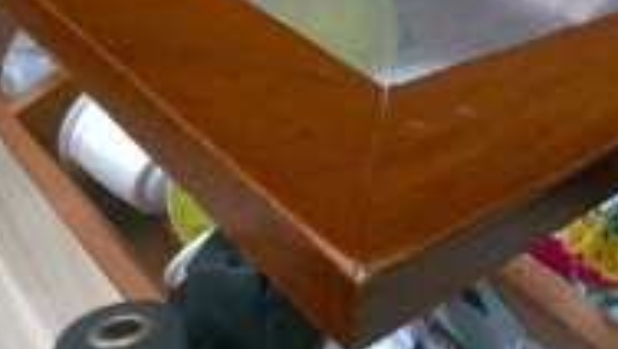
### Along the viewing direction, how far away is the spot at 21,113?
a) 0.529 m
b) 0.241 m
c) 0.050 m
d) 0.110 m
b)

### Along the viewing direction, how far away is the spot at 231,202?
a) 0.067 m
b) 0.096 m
a)

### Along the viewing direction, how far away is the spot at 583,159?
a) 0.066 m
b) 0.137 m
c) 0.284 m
a)

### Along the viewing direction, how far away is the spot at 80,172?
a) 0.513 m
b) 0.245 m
b)

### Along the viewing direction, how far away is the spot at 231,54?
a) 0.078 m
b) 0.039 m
a)

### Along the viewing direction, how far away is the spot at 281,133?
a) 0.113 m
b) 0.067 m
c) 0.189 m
b)

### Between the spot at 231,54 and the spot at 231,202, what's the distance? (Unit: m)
0.019 m

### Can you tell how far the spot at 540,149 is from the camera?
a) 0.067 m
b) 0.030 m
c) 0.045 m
a)

